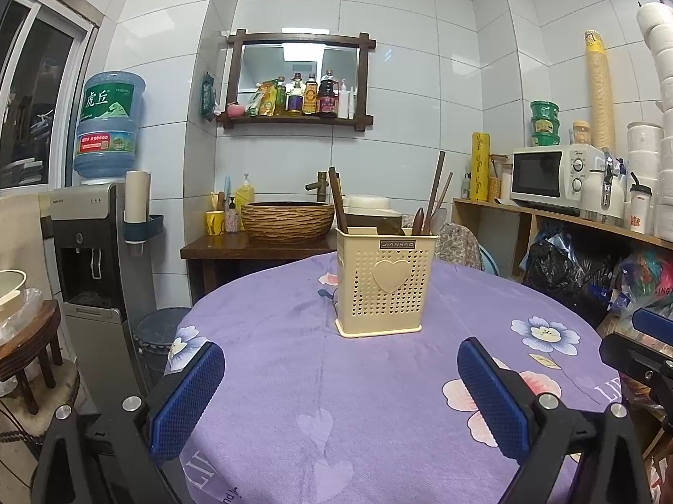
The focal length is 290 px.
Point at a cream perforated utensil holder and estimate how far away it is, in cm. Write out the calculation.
Pixel: (383, 271)
Edge pixels: (338, 282), (428, 283)
Apparent span = √((428 − 338)² + (283 − 282)²) = 90 px
Physical span ≈ 13.6 cm
Distance = focal length × physical span / apparent span = 290 × 13.6 / 90 = 43.8 cm
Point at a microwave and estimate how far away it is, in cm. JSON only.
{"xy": [548, 176], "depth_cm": 90.3}
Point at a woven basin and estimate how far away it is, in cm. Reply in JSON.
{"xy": [284, 222], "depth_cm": 101.6}
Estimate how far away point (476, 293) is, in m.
0.60
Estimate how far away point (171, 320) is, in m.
0.92
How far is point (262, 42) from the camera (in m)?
1.17
